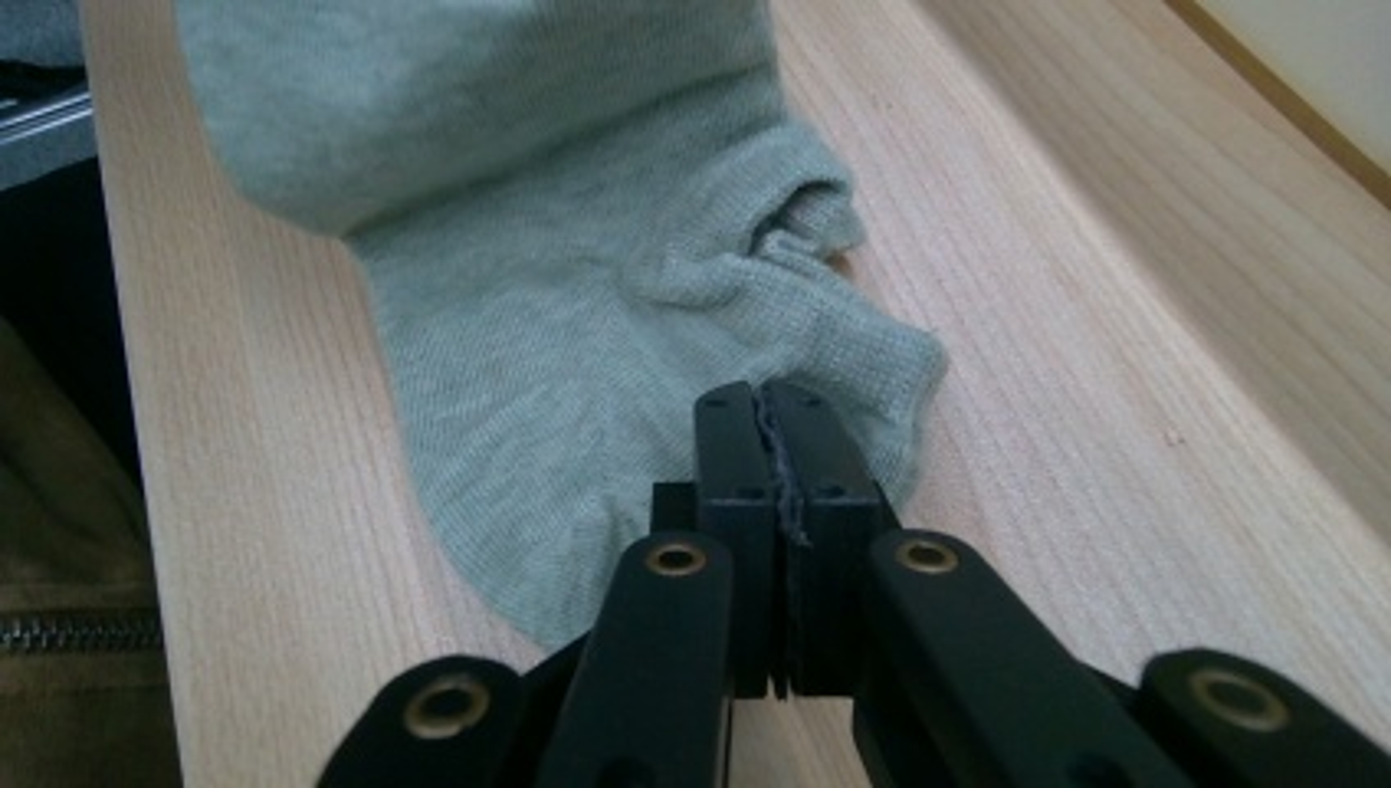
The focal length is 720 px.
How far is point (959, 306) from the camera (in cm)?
12.5
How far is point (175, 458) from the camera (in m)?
0.125
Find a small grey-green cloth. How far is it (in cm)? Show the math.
Location: (562, 172)
Edge pixels: (379, 331), (791, 119)
Apparent size = √((791 − 379)² + (331 − 119)²) = 463 px
Physical size ≈ 7.6 cm
Distance = focal length × physical size ÷ apparent size = 720 × 7.6 ÷ 463 = 11.8 cm
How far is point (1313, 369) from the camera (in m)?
0.116
